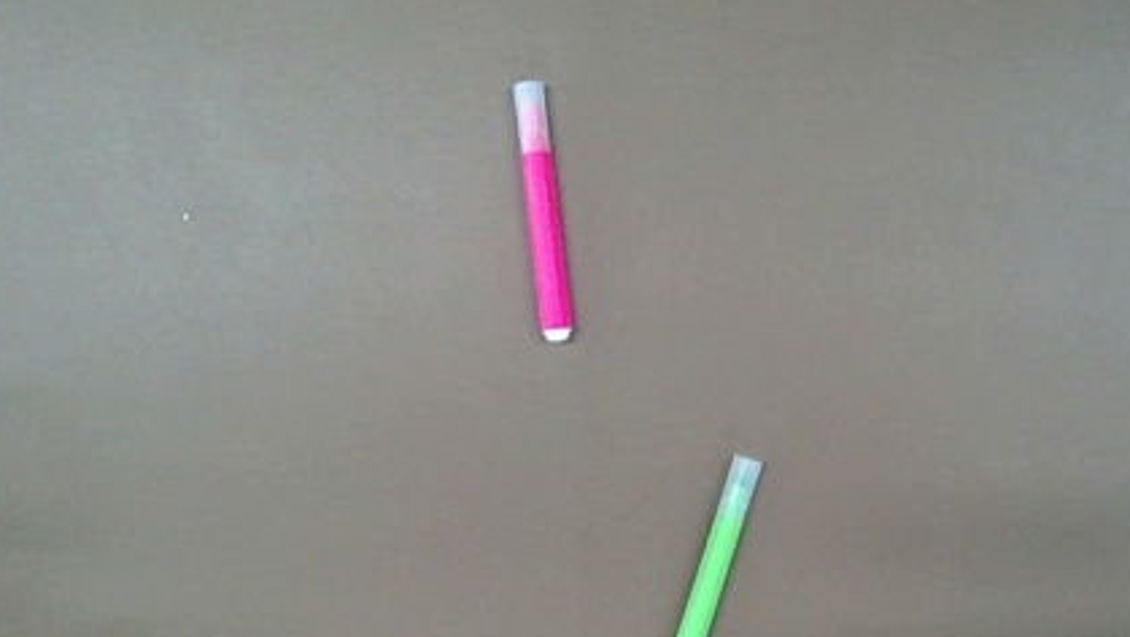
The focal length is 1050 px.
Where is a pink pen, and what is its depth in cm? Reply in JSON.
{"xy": [529, 95], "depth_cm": 53.4}
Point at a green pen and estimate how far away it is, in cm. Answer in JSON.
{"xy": [745, 473], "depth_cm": 56.4}
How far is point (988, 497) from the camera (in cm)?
56.3
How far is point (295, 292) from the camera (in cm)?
56.3
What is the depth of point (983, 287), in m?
0.546
